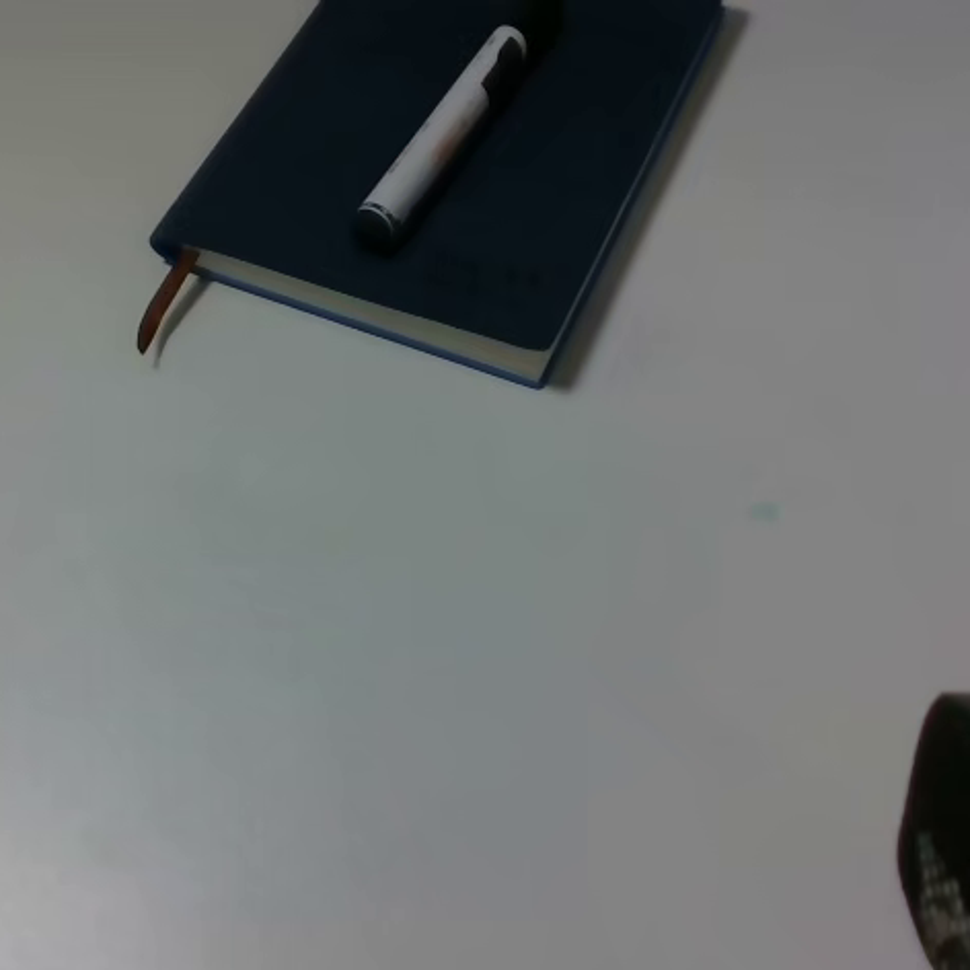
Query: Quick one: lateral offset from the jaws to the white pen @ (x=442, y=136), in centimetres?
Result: right: 3.6
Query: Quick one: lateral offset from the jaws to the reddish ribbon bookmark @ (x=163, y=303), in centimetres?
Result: left: 6.1
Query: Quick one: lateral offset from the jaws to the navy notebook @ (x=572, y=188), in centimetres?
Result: right: 8.2
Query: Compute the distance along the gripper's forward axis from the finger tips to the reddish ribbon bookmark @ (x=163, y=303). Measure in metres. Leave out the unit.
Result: 0.323
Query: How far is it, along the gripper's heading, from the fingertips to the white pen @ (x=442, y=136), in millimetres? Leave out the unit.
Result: 350
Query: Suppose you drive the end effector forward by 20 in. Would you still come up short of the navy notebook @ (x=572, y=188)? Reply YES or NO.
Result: NO.
